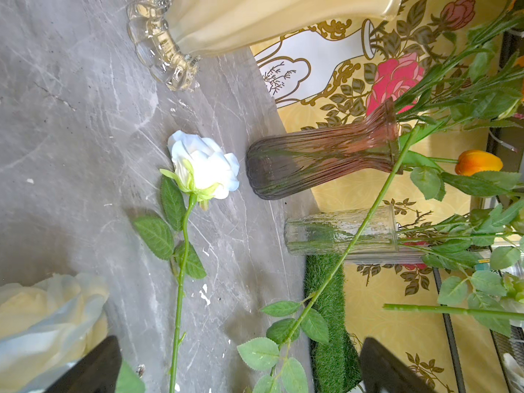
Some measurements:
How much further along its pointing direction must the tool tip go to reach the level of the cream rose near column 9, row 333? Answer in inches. 0.6
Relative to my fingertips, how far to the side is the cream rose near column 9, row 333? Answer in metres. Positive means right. -0.107
